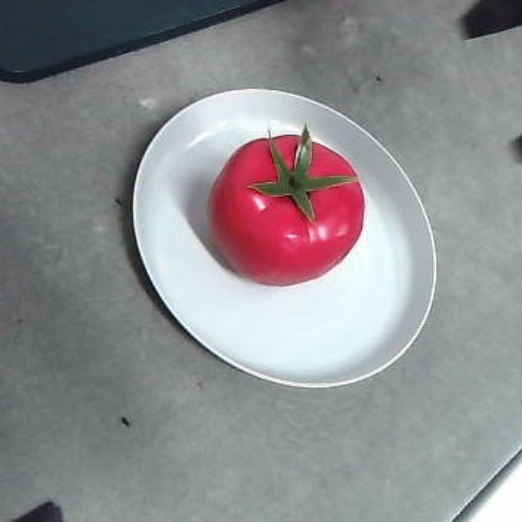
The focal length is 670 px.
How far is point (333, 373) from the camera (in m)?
0.380
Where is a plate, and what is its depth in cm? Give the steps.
Location: (327, 331)
Opposite edges: (167, 121), (399, 354)
Size in the image = √((399 - 167)² + (354 - 121)²) = 329 px
Actual size ≈ 18.8 cm
Distance = focal length × actual size / size in the image = 670 × 18.8 / 329 = 38.3 cm
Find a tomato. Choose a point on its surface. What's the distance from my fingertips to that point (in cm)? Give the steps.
Where the fingertips would meet: pixel (303, 516), depth ≈ 12.3 cm
Tomato: pixel (284, 215), depth ≈ 33.8 cm
Ahead = object depth - fingertip depth = 33.8 - 12.3 = 21.5 cm
Right of the fingertips ≈ -0.8 cm
Down from the fingertips ≈ -10.0 cm
Total distance = √(ahead² + right² + down²) = √(21.5² + (-0.8)² + (-10.0)²) = 23.7 cm
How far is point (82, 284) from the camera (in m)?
0.347
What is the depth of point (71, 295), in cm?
34.3
